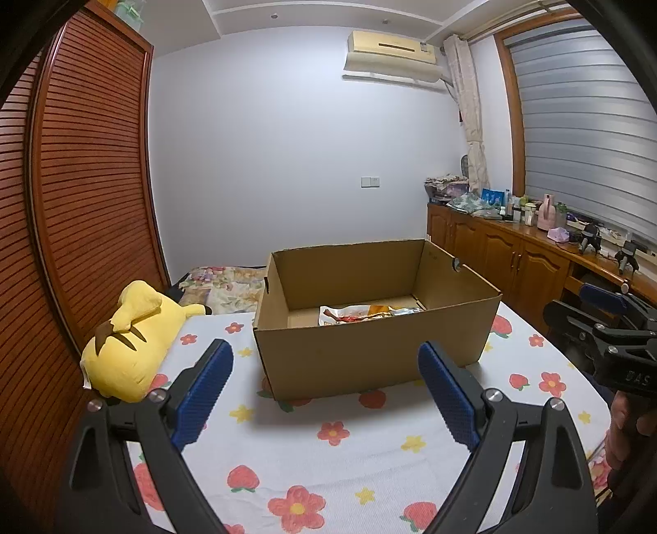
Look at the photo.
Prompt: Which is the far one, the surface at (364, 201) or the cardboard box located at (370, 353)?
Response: The surface at (364, 201).

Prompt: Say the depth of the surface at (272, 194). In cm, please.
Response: 200 centimeters.

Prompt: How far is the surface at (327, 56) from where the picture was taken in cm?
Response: 158 centimeters.

